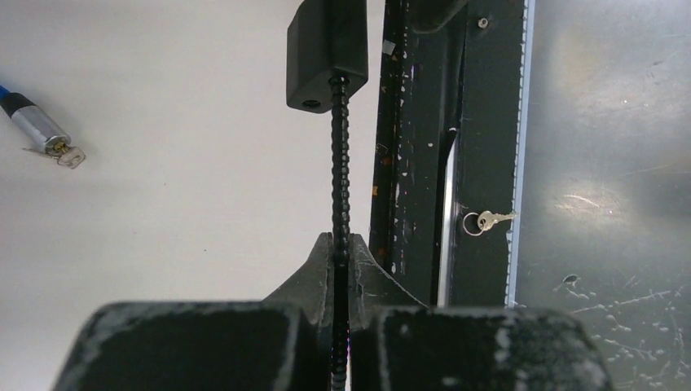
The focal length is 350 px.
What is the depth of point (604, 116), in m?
0.353
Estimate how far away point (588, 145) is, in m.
0.354
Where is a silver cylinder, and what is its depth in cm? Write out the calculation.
Location: (32, 120)
Endpoints: (31, 138), (50, 119)
Apparent size = √((50 − 31)² + (138 − 119)²) = 27 px
True size ≈ 2.3 cm
Distance from the camera = focal length × true size / apparent size = 350 × 2.3 / 27 = 29.8 cm
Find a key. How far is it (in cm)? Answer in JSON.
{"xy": [488, 219], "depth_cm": 34.8}
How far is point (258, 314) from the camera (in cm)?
3.5
